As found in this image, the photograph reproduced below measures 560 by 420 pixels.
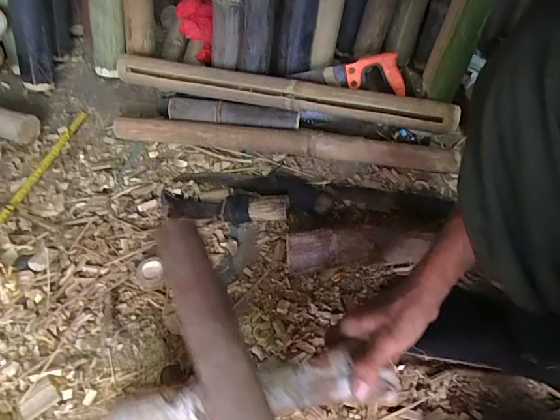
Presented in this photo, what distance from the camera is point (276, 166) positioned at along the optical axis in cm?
72.2

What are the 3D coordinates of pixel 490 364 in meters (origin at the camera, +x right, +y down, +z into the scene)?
(0.276, 0.203, 0.495)

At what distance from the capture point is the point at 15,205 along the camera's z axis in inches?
26.93

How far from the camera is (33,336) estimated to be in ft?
1.79

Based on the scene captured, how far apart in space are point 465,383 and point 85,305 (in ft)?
1.81

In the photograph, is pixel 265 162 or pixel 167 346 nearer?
pixel 167 346

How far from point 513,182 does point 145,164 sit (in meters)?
0.64

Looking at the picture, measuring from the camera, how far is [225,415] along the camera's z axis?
326 millimetres

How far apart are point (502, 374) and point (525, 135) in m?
0.39

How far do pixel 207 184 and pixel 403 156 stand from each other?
36.2cm

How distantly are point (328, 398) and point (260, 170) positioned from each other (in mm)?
431

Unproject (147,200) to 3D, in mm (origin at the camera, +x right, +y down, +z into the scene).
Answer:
(-241, -17, 686)

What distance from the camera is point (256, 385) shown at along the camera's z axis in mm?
340

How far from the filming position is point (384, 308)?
397mm

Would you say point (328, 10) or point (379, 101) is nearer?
point (379, 101)

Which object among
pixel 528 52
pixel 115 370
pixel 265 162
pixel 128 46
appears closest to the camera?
pixel 528 52

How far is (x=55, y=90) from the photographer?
864 millimetres

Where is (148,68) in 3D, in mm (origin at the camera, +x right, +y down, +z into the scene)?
(-256, -277, 737)

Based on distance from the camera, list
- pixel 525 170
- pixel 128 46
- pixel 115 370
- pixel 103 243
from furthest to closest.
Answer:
pixel 128 46, pixel 103 243, pixel 115 370, pixel 525 170

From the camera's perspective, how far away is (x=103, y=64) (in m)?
0.83

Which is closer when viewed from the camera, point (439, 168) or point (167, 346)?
point (167, 346)

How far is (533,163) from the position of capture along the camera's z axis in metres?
0.26

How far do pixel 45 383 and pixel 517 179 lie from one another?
605 millimetres
